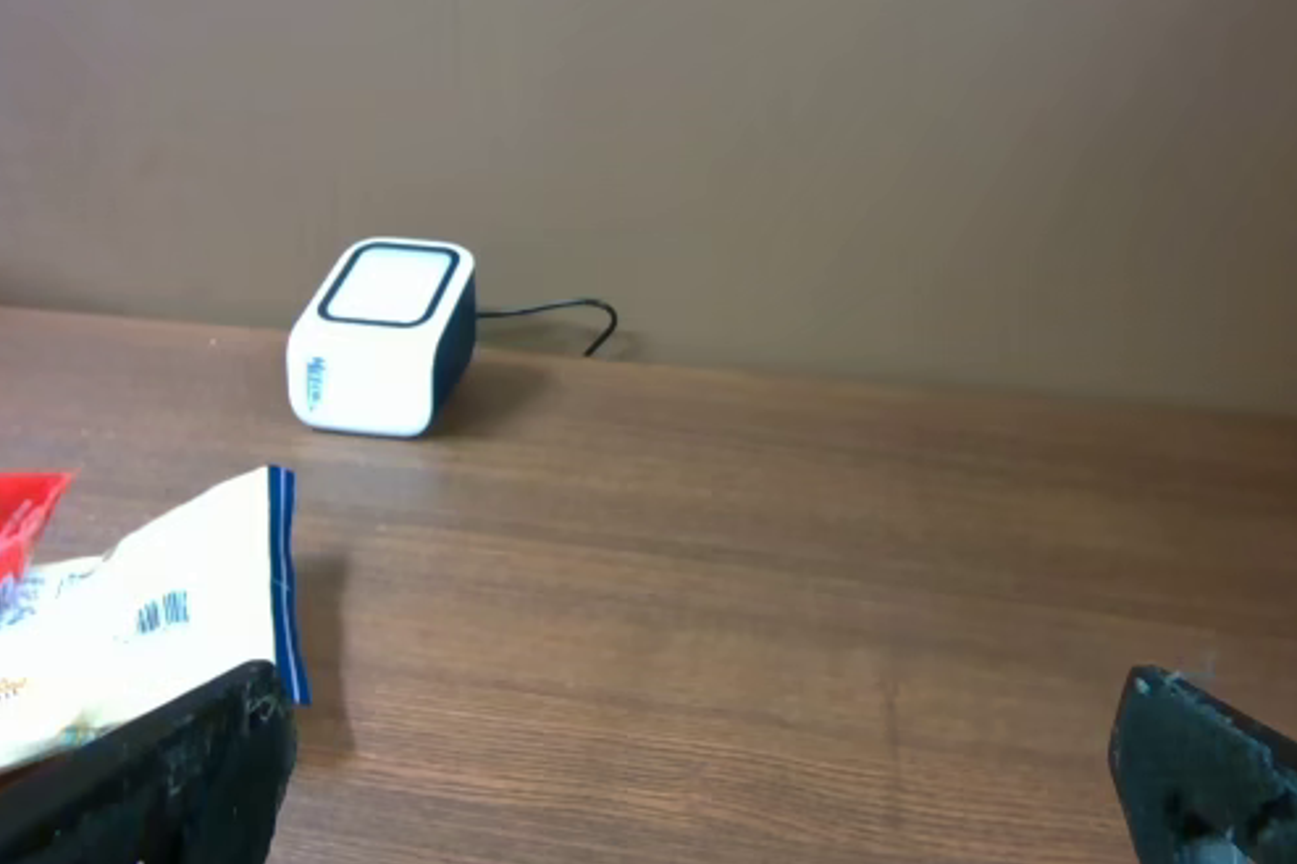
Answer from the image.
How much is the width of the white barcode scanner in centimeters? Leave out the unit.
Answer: 10.6
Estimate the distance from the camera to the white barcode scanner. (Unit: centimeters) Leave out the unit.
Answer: 49.3
